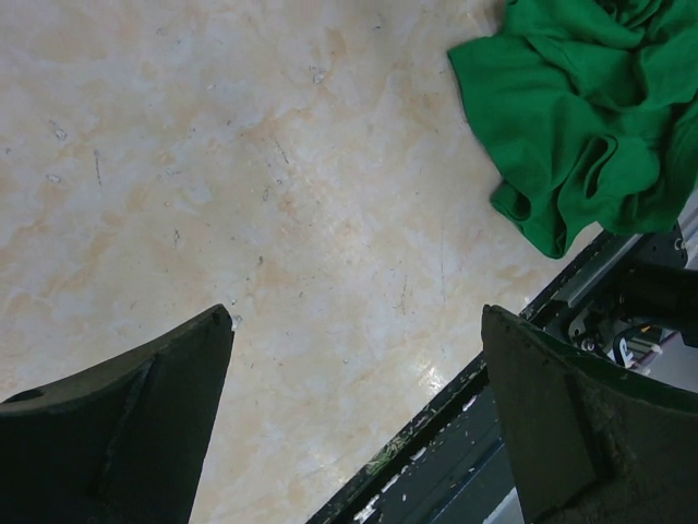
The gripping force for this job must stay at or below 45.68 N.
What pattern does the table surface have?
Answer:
Mottled beige, marble-like
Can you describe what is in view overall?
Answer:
A crumpled green cloth lies at the upper right of a pale, scuffed surface. Two dark gripper jaws reach in from the bottom corners. Past the surface's dark edge at the lower right, some black hardware can be seen.
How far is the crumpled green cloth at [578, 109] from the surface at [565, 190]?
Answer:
Between the crumpled green cloth at [578, 109] and the surface at [565, 190], the distance is 6.8 cm.
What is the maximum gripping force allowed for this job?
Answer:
The maximum gripping force allowed is 45.68 N.
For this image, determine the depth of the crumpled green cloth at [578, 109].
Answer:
Looking through the camera, the crumpled green cloth at [578, 109] is about 35.8 cm away.
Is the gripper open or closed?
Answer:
The gripper is open, with a wide gap between its two jaws.
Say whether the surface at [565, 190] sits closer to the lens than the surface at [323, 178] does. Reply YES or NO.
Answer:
NO
